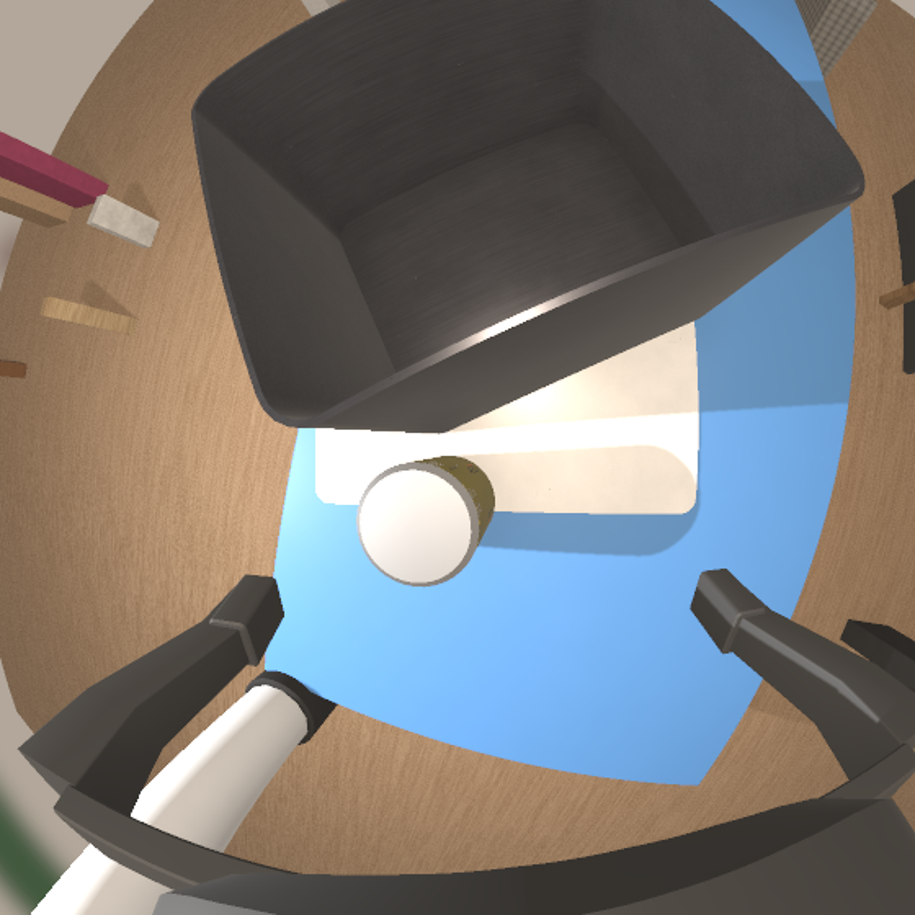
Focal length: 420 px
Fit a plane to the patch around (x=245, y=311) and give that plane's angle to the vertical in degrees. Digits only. 1
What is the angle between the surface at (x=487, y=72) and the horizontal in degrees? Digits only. 90
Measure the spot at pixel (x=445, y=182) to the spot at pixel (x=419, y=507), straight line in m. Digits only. 0.295
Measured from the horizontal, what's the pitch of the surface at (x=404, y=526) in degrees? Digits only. 0
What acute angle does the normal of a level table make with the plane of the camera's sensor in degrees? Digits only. 80
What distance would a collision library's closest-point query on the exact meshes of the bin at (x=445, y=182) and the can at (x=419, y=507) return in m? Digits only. 0.018
